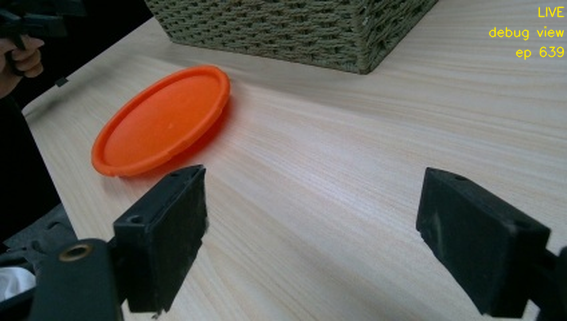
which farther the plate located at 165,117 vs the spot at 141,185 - The plate located at 165,117.
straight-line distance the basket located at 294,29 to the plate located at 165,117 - 15 cm.
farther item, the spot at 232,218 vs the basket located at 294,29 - The basket located at 294,29.
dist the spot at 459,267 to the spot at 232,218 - 14 cm.
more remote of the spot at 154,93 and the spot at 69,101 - The spot at 69,101.
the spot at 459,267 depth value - 8 cm.
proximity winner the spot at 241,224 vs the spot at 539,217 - The spot at 539,217.
